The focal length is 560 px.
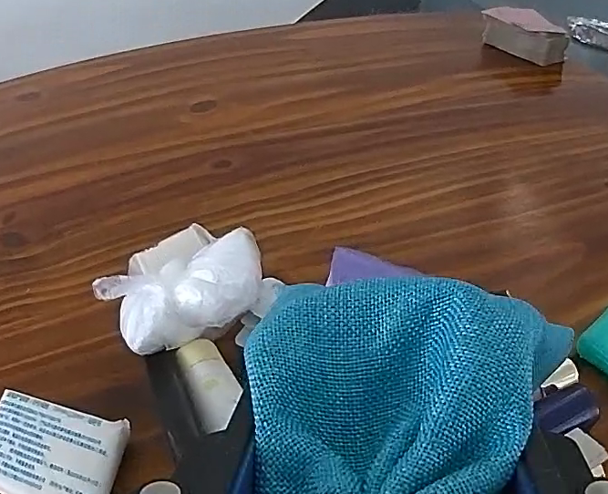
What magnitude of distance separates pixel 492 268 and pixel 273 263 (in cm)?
13.6

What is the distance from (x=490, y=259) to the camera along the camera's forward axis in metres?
0.34

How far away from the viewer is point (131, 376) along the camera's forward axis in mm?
278

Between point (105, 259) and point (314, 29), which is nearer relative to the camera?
point (105, 259)

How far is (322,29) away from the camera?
69.7 centimetres

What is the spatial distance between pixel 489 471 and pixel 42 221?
0.38 meters

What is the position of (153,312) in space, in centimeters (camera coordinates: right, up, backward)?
(-6.9, -2.9, -24.8)

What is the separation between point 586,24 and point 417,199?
117.9cm

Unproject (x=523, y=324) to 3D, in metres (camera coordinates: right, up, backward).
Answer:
(0.042, -0.015, -0.101)

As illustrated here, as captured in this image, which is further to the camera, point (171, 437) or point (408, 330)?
point (171, 437)

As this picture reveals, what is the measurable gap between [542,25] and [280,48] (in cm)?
32.7

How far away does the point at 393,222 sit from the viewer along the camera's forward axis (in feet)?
1.23

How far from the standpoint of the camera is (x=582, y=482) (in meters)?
0.08

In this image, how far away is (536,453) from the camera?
8.5 cm

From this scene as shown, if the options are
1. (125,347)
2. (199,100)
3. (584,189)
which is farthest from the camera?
(199,100)

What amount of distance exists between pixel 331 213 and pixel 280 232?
4.0 centimetres

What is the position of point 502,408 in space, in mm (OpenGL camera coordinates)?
(34, -28, -89)

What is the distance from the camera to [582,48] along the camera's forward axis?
1211mm

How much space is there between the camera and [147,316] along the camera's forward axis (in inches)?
9.77

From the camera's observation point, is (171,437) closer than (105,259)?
Yes

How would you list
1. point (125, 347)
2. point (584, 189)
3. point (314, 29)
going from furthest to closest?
point (314, 29)
point (584, 189)
point (125, 347)

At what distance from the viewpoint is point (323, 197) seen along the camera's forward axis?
39.6cm

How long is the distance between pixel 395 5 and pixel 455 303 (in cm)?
205.6
